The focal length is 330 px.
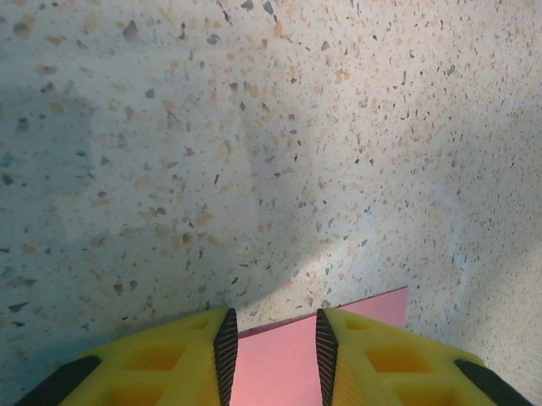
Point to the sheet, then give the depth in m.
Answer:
(377, 306), 0.140 m

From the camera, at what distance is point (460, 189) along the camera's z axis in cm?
17.2

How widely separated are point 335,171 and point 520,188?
189 millimetres

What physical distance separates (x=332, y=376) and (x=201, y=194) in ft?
0.17

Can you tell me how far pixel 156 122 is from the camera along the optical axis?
0.250 ft

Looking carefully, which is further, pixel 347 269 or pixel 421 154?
pixel 421 154

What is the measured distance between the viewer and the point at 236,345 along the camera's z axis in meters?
0.10

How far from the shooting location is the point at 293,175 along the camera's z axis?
0.10m

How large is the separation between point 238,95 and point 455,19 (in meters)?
0.12

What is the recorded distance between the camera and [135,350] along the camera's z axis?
0.07m

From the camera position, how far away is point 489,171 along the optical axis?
0.19 metres

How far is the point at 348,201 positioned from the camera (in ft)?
0.39

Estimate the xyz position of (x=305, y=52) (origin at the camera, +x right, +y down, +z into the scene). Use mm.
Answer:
(10, -46, 99)

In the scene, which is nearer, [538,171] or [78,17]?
[78,17]

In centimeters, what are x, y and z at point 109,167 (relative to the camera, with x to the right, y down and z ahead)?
(-3.5, -0.8, 7.2)

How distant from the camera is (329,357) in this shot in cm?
7.5

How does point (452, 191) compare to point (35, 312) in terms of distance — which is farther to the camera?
point (452, 191)

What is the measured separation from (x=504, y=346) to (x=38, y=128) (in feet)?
1.04
